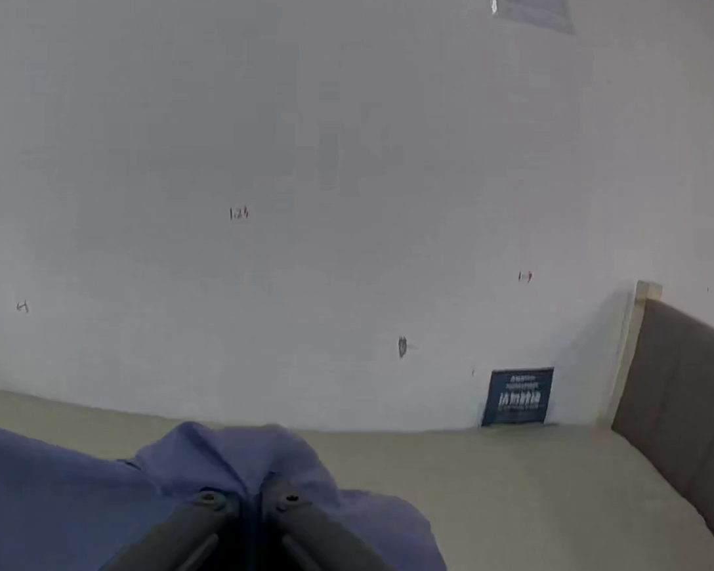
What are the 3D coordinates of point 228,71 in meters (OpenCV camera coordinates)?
(-0.229, -0.436, 0.640)

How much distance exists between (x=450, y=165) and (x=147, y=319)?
729 millimetres

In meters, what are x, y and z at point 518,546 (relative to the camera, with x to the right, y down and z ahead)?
(0.279, 0.385, 0.463)

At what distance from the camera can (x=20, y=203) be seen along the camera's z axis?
64.1 cm

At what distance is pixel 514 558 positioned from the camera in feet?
1.445

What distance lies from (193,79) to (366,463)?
0.841 meters

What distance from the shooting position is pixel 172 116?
2.124 feet

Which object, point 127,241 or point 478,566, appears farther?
point 127,241

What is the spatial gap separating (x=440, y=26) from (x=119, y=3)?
69.8cm

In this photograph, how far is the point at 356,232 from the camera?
73.8 cm

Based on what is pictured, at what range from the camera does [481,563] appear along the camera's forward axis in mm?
437

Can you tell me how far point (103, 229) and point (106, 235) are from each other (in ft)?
0.058

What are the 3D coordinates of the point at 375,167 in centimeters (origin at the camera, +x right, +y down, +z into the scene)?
(4.3, -22.9, 71.3)

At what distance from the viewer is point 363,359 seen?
79.6cm

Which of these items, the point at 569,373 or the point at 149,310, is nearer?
the point at 149,310

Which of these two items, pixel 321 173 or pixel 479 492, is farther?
pixel 321 173

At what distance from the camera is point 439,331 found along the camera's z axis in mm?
798

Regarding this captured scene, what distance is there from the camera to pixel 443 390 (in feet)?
2.720

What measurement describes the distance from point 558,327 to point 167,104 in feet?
3.238

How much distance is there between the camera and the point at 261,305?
75.2 cm

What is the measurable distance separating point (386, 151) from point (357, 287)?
10.82 inches
